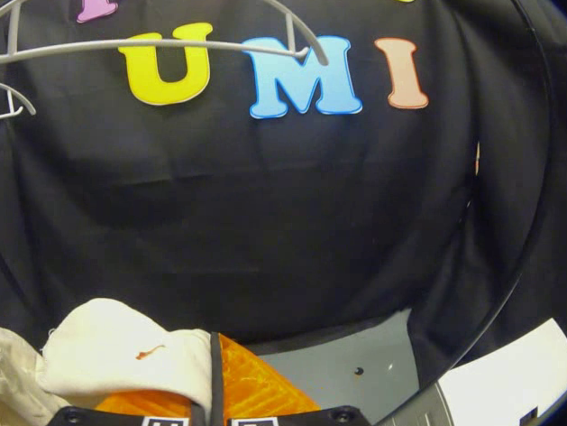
est. distance the surface at (188, 300) to the surface at (92, 290): 15.3in
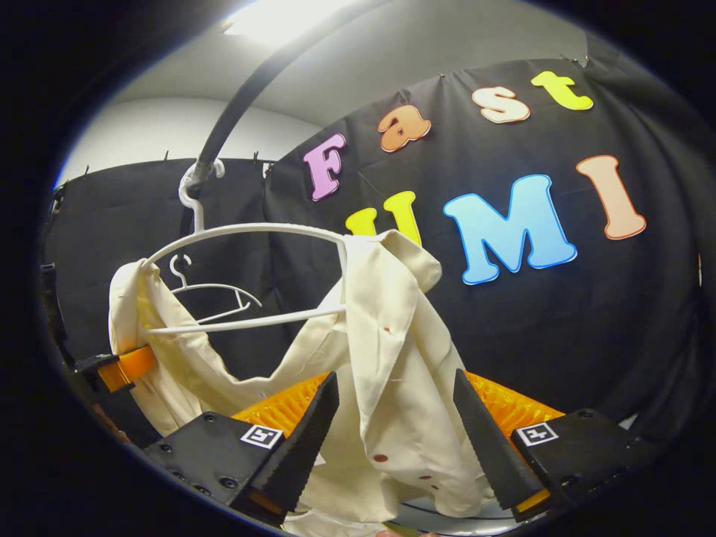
est. distance the surface at (247, 201) to the surface at (580, 161): 57.6in
